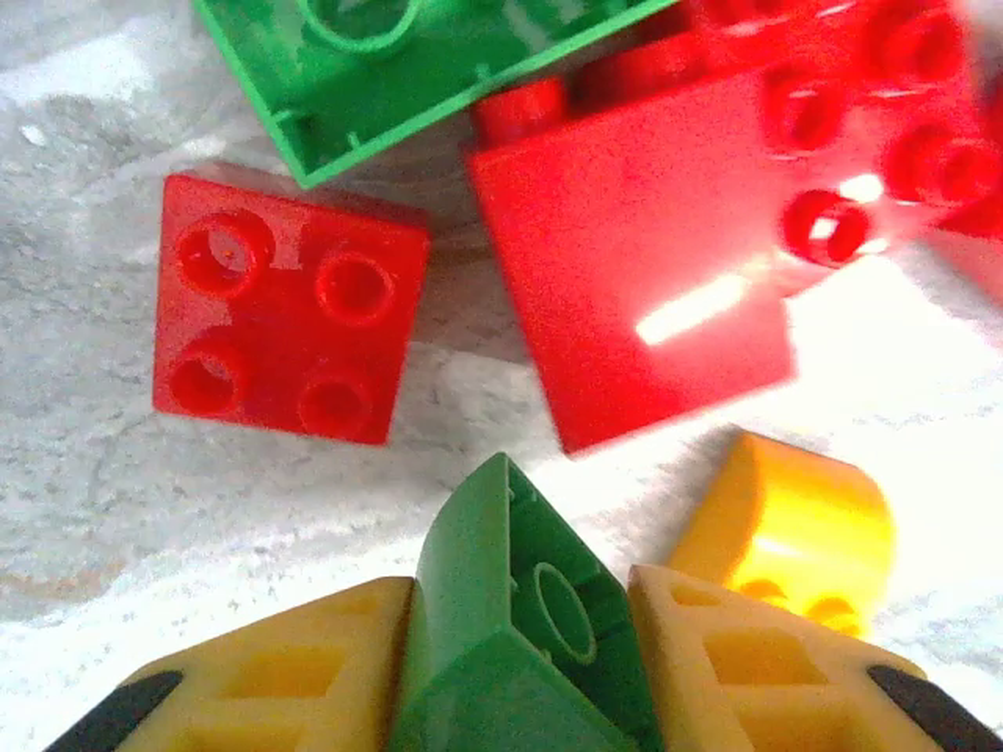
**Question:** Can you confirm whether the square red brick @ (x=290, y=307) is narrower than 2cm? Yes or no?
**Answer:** No

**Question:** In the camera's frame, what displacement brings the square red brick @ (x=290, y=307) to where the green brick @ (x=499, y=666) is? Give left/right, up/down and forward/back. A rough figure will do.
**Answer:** Right: 3cm, then down: 4cm, then back: 2cm

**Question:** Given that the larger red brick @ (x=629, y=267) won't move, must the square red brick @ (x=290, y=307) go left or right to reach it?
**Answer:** Right

